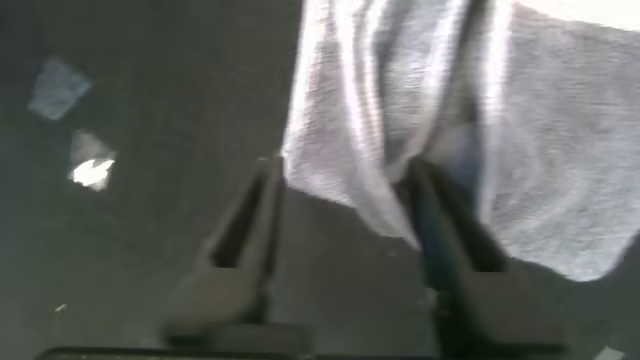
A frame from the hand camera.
<question>Could you estimate how far pixel (614,206) is from the camera?</question>
<answer>0.148 m</answer>
<question>What's the distance to pixel (582,176) from the camera position?</question>
<answer>0.146 m</answer>
<question>Please determine how far apart pixel (614,206) and pixel (582,176) are.</question>
<answer>0.022 m</answer>
